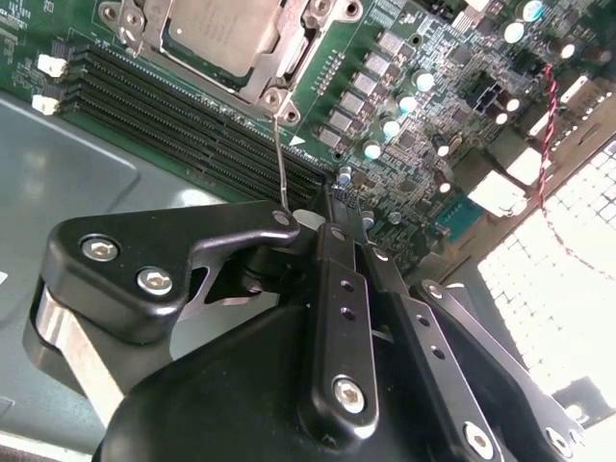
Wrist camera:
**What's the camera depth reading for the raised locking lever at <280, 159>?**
20.3 cm

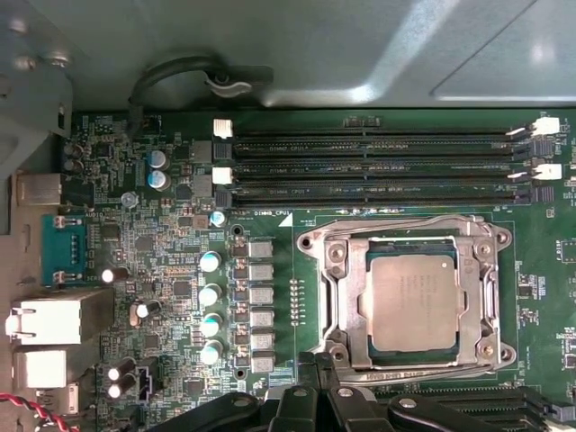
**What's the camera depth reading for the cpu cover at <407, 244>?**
16.5 cm

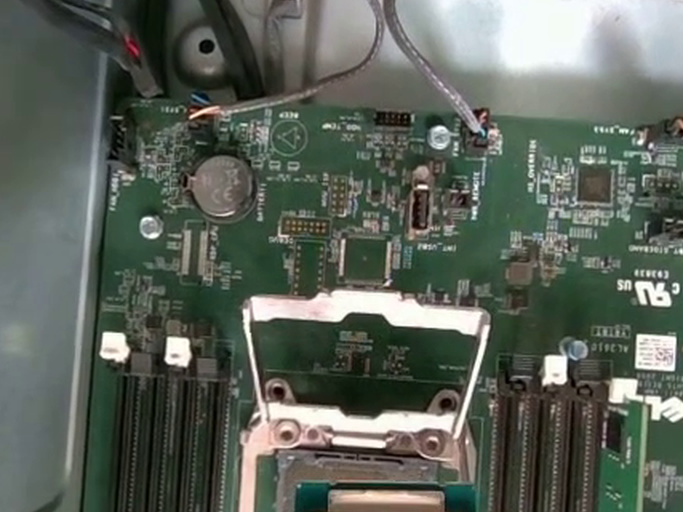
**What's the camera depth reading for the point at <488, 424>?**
20.2 cm

